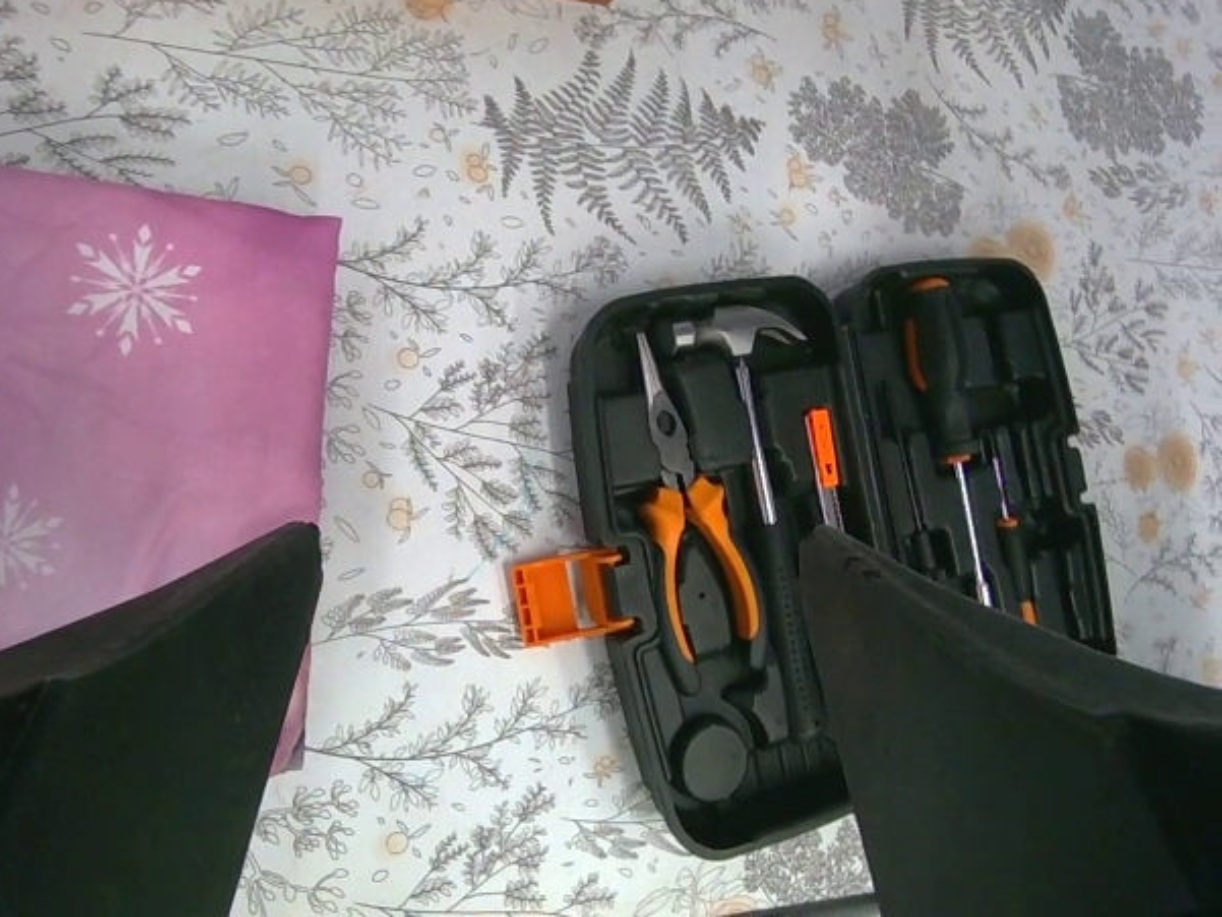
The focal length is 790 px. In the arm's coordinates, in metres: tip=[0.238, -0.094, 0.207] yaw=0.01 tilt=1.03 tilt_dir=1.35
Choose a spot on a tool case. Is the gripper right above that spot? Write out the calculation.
Tool case: at (718, 765)
Going straight down, the gripper lands at: (390, 533)
Gap right in the image: about 0.147 m
Gap up in the image: about -0.104 m
Image right, in the arm's axes = (cos(yaw), sin(yaw)) = (cos(0.01), sin(0.01)) = (1.000, 0.010)
Image up, in the arm's axes = (-sin(yaw), cos(yaw)) = (-0.010, 1.000)
Move = gap right * image right + gap up * image up = 0.147 * (1.000, 0.010) + (-0.104) * (-0.010, 1.000) = (0.148, -0.103) m
Target = tip + move = (0.238, -0.094) + (0.148, -0.103) = (0.386, -0.197) m
Distance to move = sqrt(0.148^2 + (-0.103)^2) = 0.180 m
Lined up (within 0.02 m)? 0.180 >= 0.02, so no
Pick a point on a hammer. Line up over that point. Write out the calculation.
Hammer: at (745, 379)
Going straight down, the gripper lands at: (390, 533)
Gap right in the image: about 0.162 m
Gap up in the image: about 0.074 m
Image right, in the arm's axes = (cos(yaw), sin(yaw)) = (cos(0.01), sin(0.01)) = (1.000, 0.010)
Image up, in the arm's axes = (-sin(yaw), cos(yaw)) = (-0.010, 1.000)
Move = gap right * image right + gap up * image up = 0.162 * (1.000, 0.010) + 0.074 * (-0.010, 1.000) = (0.161, 0.076) m
Target = tip + move = (0.238, -0.094) + (0.161, 0.076) = (0.399, -0.018) m
Distance to move = sqrt(0.161^2 + 0.076^2) = 0.178 m
Lined up already (within 0.02 m)? 0.178 >= 0.02, so no
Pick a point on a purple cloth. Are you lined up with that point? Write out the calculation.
Purple cloth: at (104, 389)
Going straight down, the gripper lands at: (390, 533)
Gap right in the image: about -0.104 m
Gap up in the image: about 0.048 m
Image right, in the arm's axes = (cos(yaw), sin(yaw)) = (cos(0.01), sin(0.01)) = (1.000, 0.010)
Image up, in the arm's axes = (-sin(yaw), cos(yaw)) = (-0.010, 1.000)
Move = gap right * image right + gap up * image up = -0.104 * (1.000, 0.010) + 0.048 * (-0.010, 1.000) = (-0.104, 0.047) m
Target = tip + move = (0.238, -0.094) + (-0.104, 0.047) = (0.134, -0.047) m
Distance to move = sqrt((-0.104)^2 + 0.047^2) = 0.114 m
Lined up (within 0.02 m)? 0.114 >= 0.02, so no
